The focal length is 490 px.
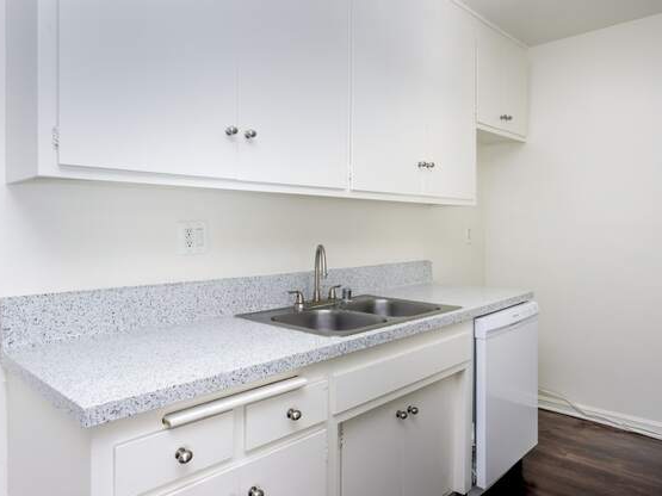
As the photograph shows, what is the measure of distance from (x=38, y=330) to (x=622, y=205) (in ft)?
9.90

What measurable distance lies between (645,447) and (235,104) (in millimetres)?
2776

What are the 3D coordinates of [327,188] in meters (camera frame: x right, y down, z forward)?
(-0.01, -0.21, 1.78)

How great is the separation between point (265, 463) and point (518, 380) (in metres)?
1.45

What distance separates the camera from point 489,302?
214 centimetres

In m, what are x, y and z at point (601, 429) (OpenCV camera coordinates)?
(1.60, 1.08, 2.89)

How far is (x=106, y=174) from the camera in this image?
1.23 m

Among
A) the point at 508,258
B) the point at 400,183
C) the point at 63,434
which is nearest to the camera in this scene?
the point at 63,434

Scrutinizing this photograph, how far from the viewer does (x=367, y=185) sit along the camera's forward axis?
194cm

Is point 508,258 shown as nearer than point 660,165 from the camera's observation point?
No

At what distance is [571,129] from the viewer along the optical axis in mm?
3077

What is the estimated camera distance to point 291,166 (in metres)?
1.62

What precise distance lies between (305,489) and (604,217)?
8.34 feet

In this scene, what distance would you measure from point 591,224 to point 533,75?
1046 mm

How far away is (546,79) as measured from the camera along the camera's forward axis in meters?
3.16

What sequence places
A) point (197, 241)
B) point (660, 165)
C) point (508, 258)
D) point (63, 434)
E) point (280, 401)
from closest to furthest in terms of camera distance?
point (63, 434)
point (280, 401)
point (197, 241)
point (660, 165)
point (508, 258)

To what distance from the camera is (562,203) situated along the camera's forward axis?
10.3ft

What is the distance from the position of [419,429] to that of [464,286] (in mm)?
1068

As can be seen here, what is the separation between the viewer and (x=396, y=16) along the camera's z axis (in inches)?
81.0

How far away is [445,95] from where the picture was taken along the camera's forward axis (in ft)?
7.70

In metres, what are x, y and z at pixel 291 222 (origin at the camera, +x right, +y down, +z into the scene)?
(-0.17, -0.11, 2.08)

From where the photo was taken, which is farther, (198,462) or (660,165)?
(660,165)

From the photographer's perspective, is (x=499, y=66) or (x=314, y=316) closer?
(x=314, y=316)
